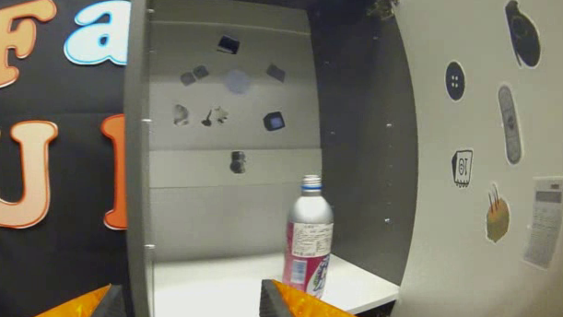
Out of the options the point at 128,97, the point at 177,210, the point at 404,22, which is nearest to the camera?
the point at 128,97

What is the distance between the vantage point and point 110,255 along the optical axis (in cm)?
61.1

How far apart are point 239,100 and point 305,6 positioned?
0.319 m

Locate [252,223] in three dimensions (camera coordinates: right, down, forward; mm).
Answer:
(-55, 147, 576)

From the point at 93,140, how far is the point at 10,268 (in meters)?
0.486

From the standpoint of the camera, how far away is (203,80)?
552 mm

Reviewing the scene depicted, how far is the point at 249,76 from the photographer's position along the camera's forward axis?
596 millimetres

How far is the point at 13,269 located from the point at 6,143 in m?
0.400

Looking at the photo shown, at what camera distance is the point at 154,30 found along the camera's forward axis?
50.3 cm

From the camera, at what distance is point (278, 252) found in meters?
0.597

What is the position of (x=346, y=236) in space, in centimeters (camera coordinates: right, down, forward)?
(13.5, 17.1, 56.1)

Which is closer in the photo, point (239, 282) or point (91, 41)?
point (239, 282)

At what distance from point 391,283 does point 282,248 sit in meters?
0.260

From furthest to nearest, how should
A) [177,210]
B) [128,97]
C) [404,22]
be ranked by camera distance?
1. [177,210]
2. [404,22]
3. [128,97]

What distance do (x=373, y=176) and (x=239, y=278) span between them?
0.300 m

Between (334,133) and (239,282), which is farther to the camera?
(334,133)

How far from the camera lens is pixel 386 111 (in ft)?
1.524

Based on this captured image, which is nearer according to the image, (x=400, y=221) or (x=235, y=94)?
(x=400, y=221)

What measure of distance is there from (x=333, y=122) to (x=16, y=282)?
0.939 meters

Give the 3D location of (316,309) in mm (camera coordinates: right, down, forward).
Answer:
(22, 79, 123)

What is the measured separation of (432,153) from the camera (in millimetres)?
369

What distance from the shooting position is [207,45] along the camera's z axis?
555 millimetres

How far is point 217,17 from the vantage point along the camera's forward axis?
1.845ft
